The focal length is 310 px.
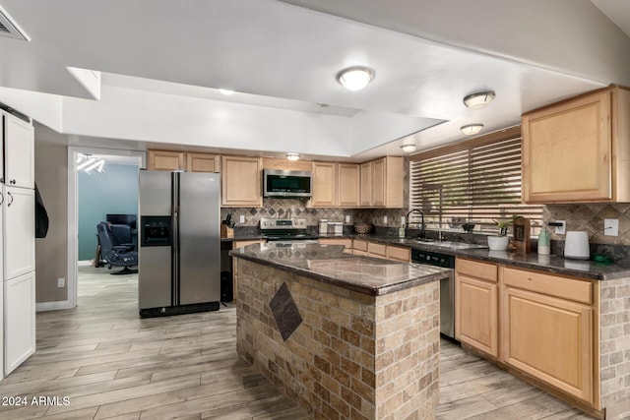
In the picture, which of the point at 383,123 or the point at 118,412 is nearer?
the point at 118,412

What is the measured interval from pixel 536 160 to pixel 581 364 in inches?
59.2

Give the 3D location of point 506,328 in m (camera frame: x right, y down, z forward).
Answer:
(1.53, 0.94, 2.48)

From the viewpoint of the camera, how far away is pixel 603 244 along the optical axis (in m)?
2.40

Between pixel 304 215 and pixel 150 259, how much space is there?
241 cm

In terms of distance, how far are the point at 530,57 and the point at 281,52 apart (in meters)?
1.43

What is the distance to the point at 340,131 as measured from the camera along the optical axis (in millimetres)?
4734

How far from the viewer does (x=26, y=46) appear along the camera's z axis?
1651 millimetres

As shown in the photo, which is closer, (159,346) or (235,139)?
(159,346)

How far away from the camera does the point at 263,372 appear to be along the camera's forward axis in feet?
7.98

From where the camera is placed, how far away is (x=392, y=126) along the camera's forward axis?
3.79 m

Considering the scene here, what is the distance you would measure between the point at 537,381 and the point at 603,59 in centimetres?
228

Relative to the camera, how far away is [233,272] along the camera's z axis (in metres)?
4.42

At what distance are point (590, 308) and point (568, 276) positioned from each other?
21cm

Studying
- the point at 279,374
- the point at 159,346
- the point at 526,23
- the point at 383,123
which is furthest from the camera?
the point at 383,123

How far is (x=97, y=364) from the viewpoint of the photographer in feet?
8.61

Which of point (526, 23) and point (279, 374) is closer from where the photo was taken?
point (526, 23)

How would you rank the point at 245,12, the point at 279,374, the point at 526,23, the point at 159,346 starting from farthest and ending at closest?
the point at 159,346 → the point at 279,374 → the point at 526,23 → the point at 245,12

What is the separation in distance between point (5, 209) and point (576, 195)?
432cm

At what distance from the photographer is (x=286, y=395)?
7.02 feet

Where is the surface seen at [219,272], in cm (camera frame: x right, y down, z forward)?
(-128, 84, 414)

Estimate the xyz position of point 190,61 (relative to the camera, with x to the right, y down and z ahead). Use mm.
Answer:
(-722, -862, 1800)

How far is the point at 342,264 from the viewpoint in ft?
6.72
